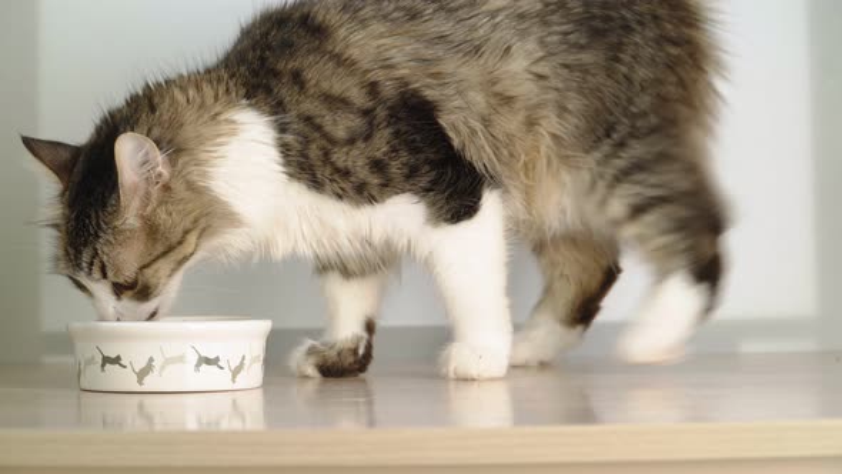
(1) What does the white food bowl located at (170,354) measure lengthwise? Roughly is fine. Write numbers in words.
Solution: twelve centimetres
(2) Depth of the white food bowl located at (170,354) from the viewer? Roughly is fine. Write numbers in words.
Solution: ninety-eight centimetres
